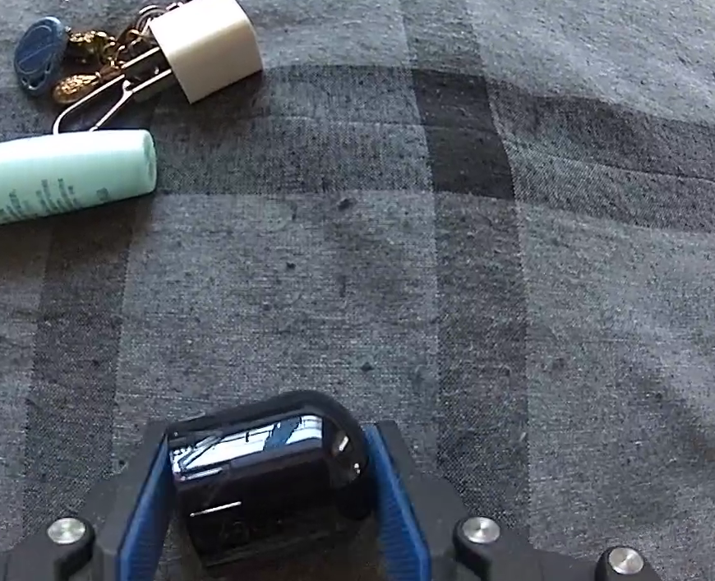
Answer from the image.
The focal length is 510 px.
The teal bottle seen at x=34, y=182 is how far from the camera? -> ~12.1 centimeters
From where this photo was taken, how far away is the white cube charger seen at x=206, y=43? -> ~13.9 centimeters
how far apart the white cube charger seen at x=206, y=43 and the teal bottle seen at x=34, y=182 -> ~6.8 centimeters
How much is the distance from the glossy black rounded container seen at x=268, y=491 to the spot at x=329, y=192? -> ~8.8 centimeters
